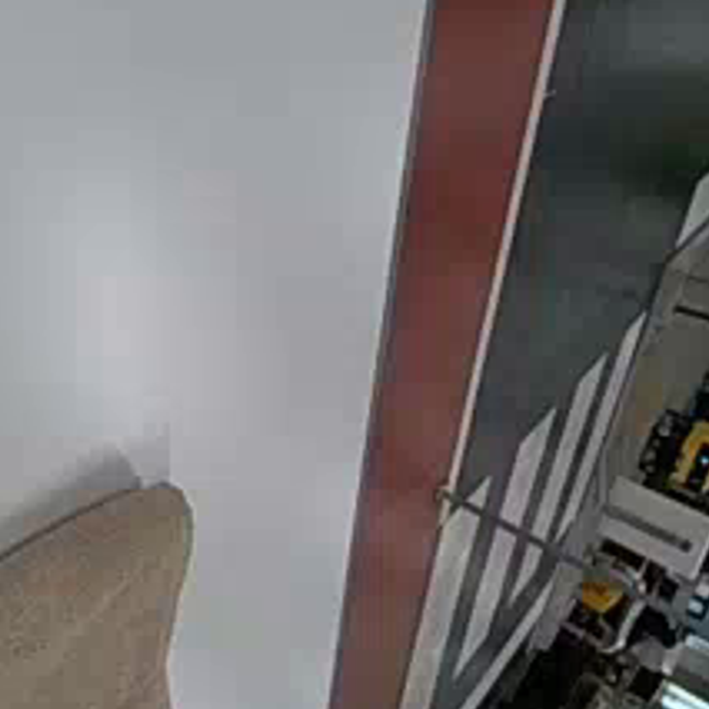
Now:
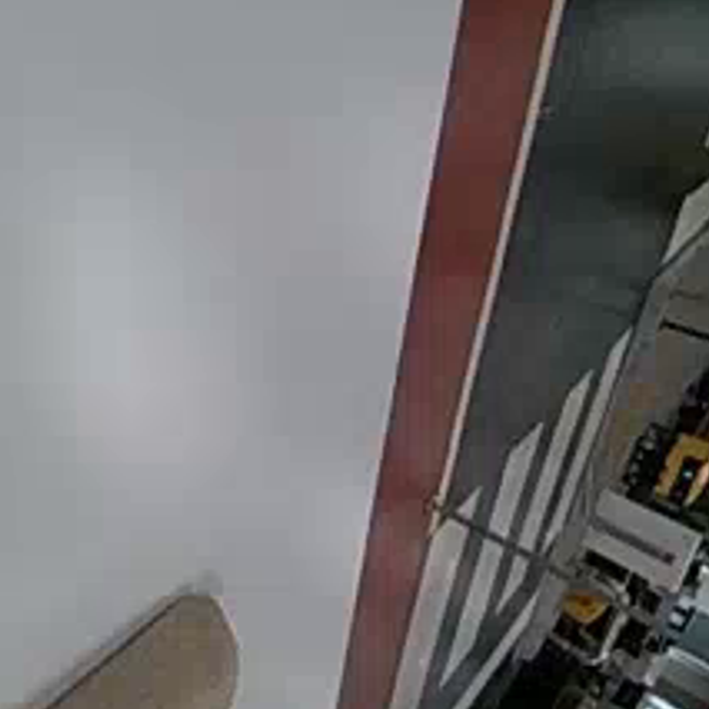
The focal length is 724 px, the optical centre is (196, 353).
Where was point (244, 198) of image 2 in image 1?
[193, 172]
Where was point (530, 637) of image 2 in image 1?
[545, 627]
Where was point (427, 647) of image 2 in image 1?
[440, 638]
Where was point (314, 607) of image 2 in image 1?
[296, 590]
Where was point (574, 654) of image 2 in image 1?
[590, 643]
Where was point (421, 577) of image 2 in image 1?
[432, 567]
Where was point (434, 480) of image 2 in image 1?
[443, 470]
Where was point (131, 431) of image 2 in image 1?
[84, 408]
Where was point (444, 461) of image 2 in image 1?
[453, 451]
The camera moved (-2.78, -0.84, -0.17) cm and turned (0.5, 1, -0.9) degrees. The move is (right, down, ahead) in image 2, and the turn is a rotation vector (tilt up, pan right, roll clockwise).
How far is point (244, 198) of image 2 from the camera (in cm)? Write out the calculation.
Match in image 1: (193, 172)
Lens distortion: small
Corrected for the turn = (193, 172) rotated by (-0.5, -1, 0.9) degrees = (183, 179)
Disparity in x = 183 - 244 = -61 px
Pixels from centre = 183 - 196 = -13 px
Depth = (focal length · move right - pixels from centre · move ahead) / disparity = (724 · (-2.78) - (-13) · (-0.17)) / (-61) = (-2012.72 - 2.21) / (-61) = -2014.93 / (-61) = 33.0 cm
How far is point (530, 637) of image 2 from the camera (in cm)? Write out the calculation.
Match in image 1: (545, 627)
Lens distortion: small
Corrected for the turn = (545, 627) rotated by (-0.5, -1, 0.9) degrees = (526, 637)
Disparity in x = 526 - 530 = -4 px, too small to triangulate
Depth by eye ≈ 734.6 cm
